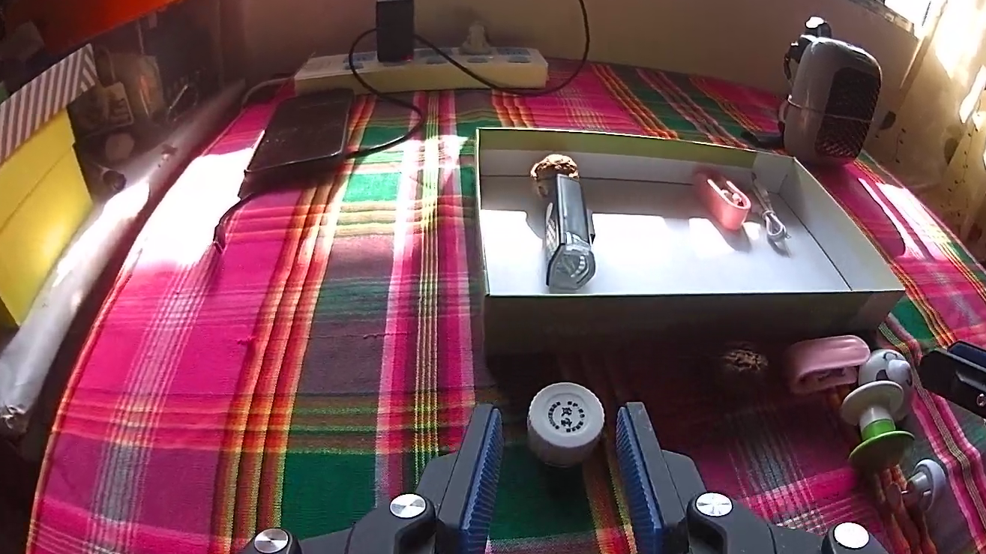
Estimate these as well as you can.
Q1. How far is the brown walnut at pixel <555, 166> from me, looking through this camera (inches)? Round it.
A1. 10

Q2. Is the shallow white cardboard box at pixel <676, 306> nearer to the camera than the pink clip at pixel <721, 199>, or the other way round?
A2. shallow white cardboard box

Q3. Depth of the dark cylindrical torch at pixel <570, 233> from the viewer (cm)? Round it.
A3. 22

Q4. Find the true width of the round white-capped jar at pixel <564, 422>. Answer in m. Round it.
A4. 0.03

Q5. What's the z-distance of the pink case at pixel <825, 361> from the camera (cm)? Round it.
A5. 19

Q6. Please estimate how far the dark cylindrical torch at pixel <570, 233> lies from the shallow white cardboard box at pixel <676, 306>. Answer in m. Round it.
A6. 0.06

